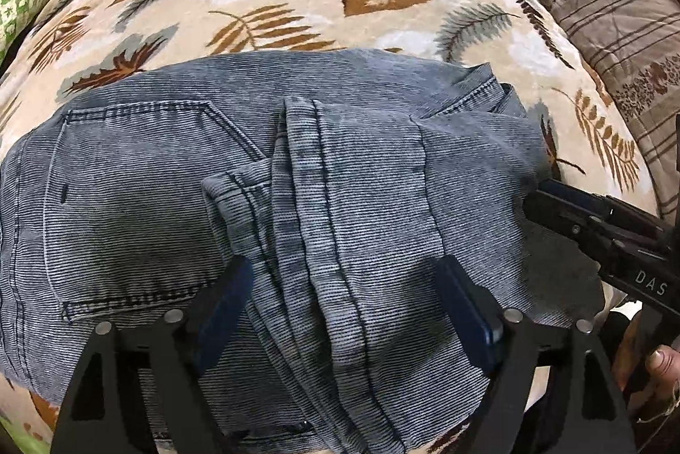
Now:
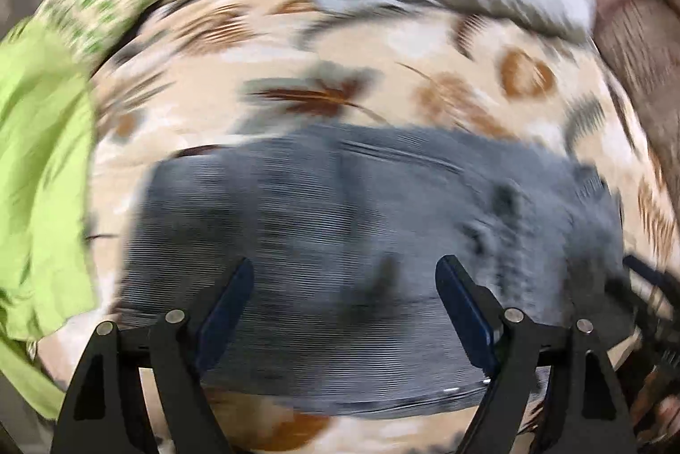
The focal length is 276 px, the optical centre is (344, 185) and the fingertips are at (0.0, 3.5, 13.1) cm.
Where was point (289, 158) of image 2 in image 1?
[24, 148]
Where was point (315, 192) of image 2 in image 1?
[38, 176]
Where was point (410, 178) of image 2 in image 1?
[131, 134]
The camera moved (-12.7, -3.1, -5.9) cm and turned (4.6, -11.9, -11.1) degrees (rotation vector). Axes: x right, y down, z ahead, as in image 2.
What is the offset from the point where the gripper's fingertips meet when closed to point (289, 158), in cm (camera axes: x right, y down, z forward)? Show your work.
Same point in image 1: (24, 148)
Lens distortion: too large to triangulate
Estimated depth ≈ 17.9 cm
Right of the camera = (x - centre x) · depth / focal length = (289 - 344) · 17.9 / 276 = -3.6 cm
Down from the camera = (y - centre y) · depth / focal length = (158 - 185) · 17.9 / 276 = -1.8 cm
Offset = (right, down, depth) - fingertips = (-3.6, -1.8, 17.9) - (0.0, 3.5, 13.1) = (-3.6, -5.3, 4.8) cm
If I closed now, would that point be between the fingertips? no
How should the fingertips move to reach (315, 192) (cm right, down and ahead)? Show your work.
Same point in image 1: (38, 176)
Lens distortion: too large to triangulate
Estimated depth ≈ 17.1 cm
Right of the camera = (x - centre x) · depth / focal length = (315 - 344) · 17.1 / 276 = -1.8 cm
Down from the camera = (y - centre y) · depth / focal length = (192 - 185) · 17.1 / 276 = 0.4 cm
Offset = (right, down, depth) - fingertips = (-1.8, 0.4, 17.1) - (0.0, 3.5, 13.1) = (-1.8, -3.1, 4.0) cm
If I closed now, would that point be between the fingertips? no
